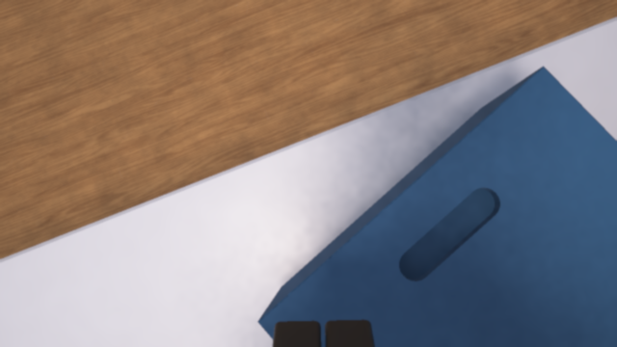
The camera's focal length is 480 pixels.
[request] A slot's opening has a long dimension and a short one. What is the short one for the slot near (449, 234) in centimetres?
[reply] 1.1 centimetres
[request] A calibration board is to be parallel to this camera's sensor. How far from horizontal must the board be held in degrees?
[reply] 5 degrees
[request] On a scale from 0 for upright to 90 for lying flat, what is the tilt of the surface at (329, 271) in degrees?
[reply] 90 degrees
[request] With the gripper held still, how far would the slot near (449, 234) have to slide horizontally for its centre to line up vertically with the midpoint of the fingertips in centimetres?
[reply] 4.7 centimetres
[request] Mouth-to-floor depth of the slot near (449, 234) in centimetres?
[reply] 0.6 centimetres
